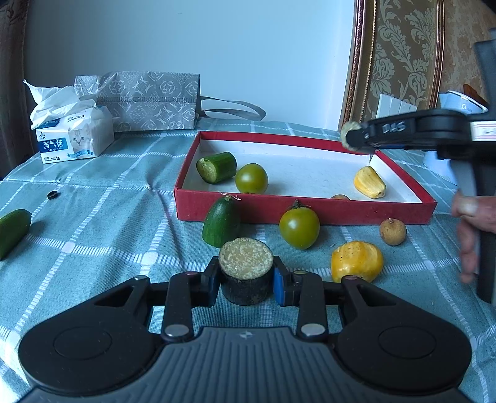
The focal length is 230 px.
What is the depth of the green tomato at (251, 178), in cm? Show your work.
Actual size ≈ 3.5 cm
Endpoints: (235, 178), (268, 178)
Size in the image = 268 − 235 = 33 px
Depth = focal length × actual size ÷ size in the image = 230 × 3.5 ÷ 33 = 24.4 cm
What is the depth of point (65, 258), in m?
0.156
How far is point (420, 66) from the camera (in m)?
0.524
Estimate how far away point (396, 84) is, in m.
0.572
